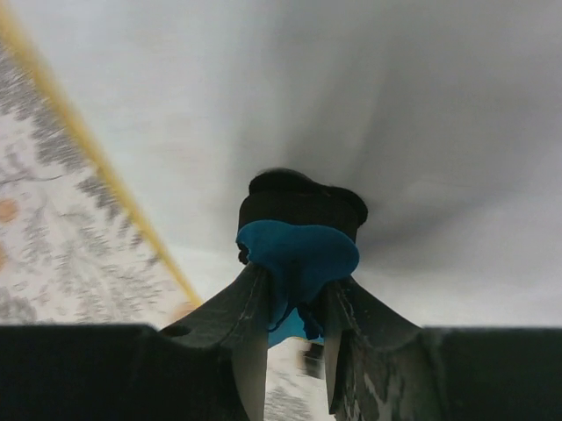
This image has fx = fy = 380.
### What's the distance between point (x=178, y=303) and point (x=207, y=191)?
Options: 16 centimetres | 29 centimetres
16 centimetres

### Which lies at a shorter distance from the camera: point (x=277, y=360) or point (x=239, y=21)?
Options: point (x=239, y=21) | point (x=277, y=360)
point (x=239, y=21)

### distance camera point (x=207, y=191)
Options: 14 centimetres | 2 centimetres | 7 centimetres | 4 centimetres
14 centimetres

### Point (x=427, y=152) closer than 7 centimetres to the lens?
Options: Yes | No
No

